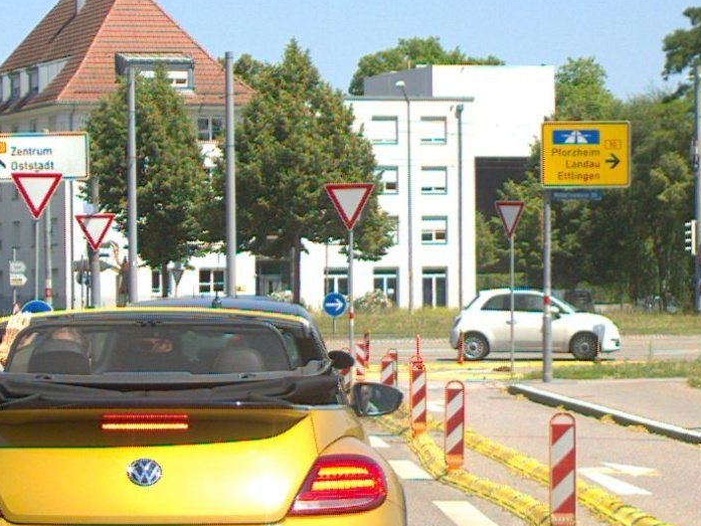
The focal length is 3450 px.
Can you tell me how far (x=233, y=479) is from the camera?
11.1m

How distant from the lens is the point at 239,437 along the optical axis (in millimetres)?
11224

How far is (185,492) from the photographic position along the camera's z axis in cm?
1098

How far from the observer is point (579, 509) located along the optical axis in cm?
2219

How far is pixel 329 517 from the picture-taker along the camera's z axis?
11169mm

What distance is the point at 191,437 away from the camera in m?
11.2

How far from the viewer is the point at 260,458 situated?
36.7ft

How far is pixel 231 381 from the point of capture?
12.4 m

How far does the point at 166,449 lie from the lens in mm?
11172
